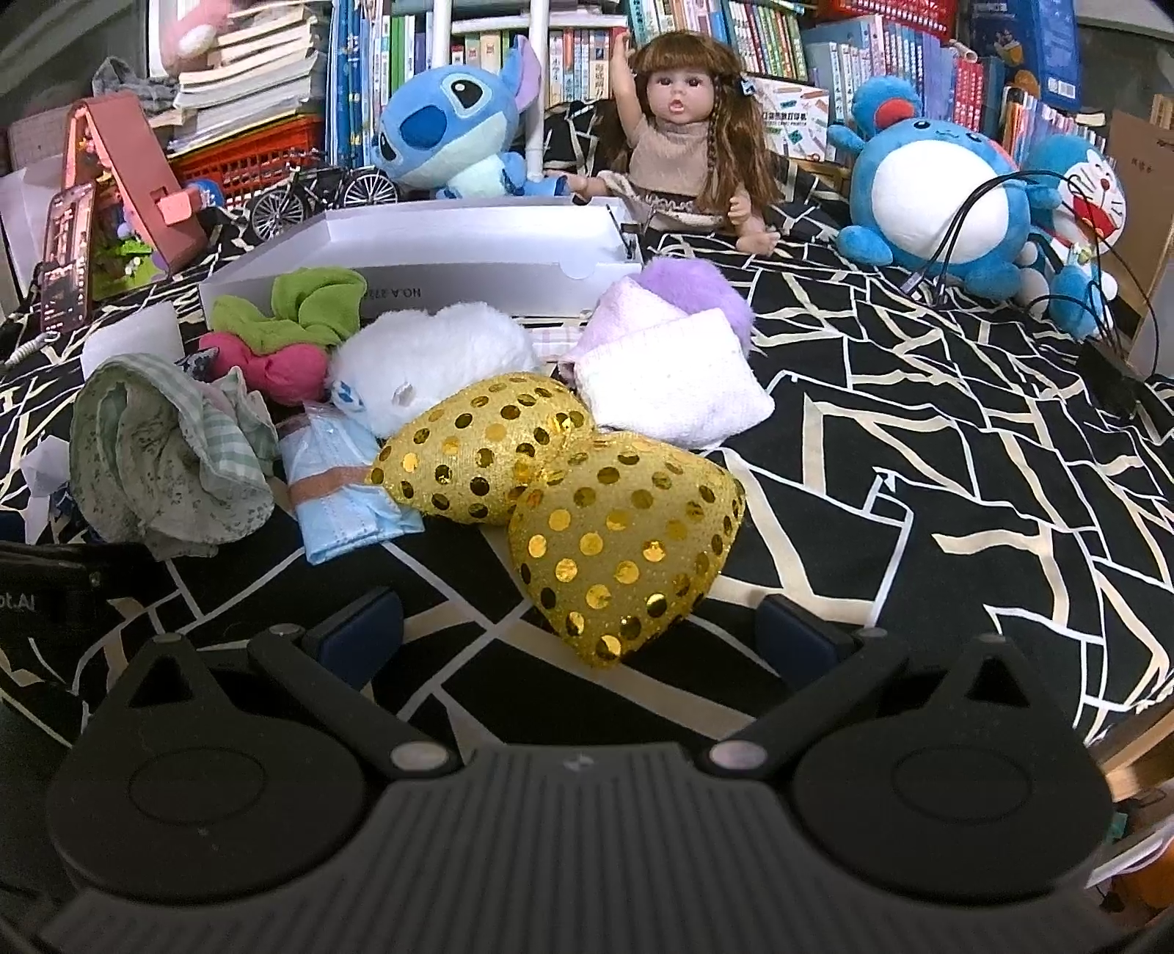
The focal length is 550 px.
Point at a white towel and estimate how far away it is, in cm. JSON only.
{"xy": [679, 382], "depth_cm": 18.6}
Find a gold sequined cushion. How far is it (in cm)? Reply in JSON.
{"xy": [467, 459], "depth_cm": 16.2}
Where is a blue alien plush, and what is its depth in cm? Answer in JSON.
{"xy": [450, 124], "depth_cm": 42.4}
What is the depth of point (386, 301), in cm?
30.9
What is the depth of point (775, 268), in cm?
43.1
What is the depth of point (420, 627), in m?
0.150
